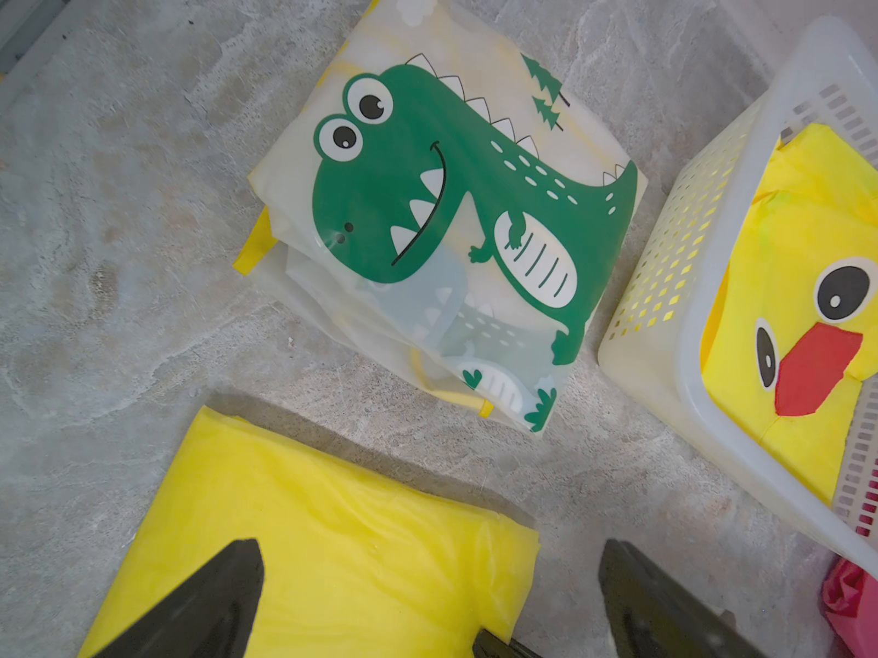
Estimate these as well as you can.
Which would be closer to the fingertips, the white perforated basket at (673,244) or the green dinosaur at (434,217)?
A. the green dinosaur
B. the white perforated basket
A.
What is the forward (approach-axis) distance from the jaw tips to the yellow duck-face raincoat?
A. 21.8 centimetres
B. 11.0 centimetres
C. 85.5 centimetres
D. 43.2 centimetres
A.
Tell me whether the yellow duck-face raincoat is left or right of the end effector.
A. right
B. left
A.
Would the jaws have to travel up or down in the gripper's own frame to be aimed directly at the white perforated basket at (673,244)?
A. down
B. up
B.
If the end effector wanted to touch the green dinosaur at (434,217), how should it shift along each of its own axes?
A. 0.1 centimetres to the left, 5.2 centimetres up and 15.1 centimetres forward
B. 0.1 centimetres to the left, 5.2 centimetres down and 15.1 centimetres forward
A.
